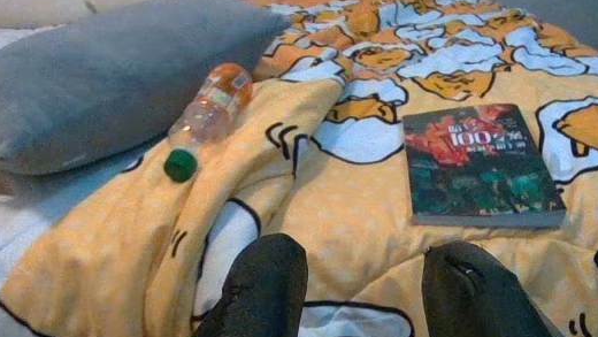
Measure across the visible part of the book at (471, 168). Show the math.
Actual size ~ 14.2 cm
Edge pixels: (410, 173), (545, 164)
Apparent size = sqrt((545 - 410)**2 + (173 - 164)**2) = 135 px
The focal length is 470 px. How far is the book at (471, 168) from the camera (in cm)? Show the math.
Distance from the camera = focal length * actual size / apparent size = 470 * 14.2 / 135 = 49.4 cm
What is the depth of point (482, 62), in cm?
80.1
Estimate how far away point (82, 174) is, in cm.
59.5
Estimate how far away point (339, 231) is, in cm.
47.5
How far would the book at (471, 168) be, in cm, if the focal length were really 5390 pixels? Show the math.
Distance from the camera = focal length * actual size / apparent size = 5390 * 14.2 / 135 = 566.9 cm
